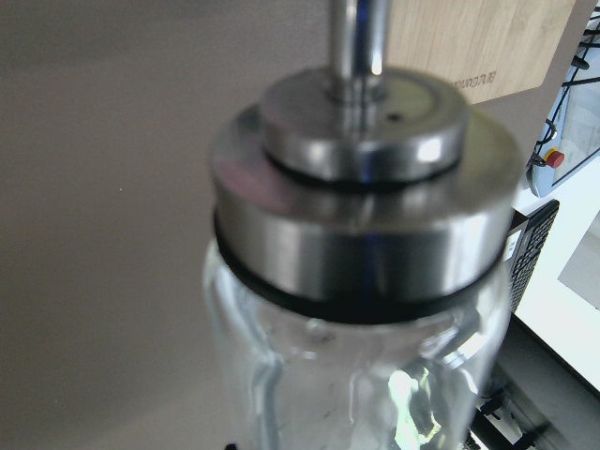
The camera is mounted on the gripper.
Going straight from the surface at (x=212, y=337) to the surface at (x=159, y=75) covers 26.1 cm.
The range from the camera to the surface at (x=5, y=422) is 34.2 cm.
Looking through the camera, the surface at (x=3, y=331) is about 29.4 cm away.
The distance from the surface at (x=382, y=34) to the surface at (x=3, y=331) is 32.4 cm.
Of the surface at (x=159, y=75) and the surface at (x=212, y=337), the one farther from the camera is the surface at (x=212, y=337).
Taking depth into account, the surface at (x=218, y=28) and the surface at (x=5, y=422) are 34.2 cm apart.
